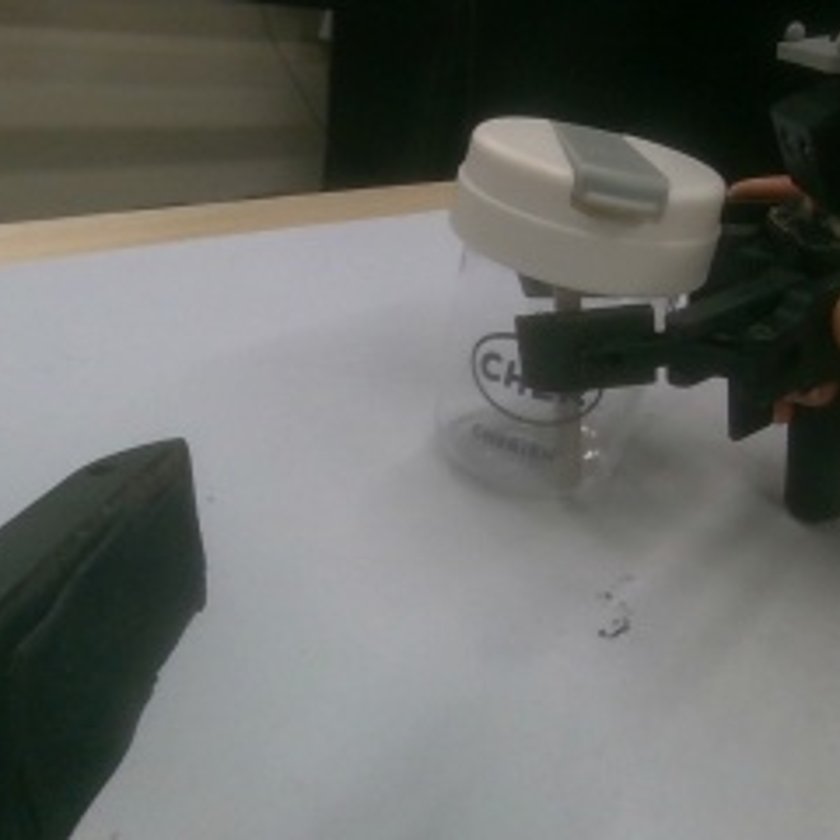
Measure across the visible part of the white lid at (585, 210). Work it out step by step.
True span ≈ 7.5 cm
Opposite edges: (460, 186), (714, 235)
Span in pixels = √((714 − 460)² + (235 − 186)²) = 259 px
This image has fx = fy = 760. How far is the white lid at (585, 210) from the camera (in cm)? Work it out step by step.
Depth = focal length × true span ÷ span in pixels = 760 × 7.5 ÷ 259 = 22.0 cm
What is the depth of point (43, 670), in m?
0.062
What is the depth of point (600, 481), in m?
0.280
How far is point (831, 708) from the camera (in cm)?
21.7
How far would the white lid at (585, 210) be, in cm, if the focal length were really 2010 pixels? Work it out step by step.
Depth = focal length × true span ÷ span in pixels = 2010 × 7.5 ÷ 259 = 58.2 cm
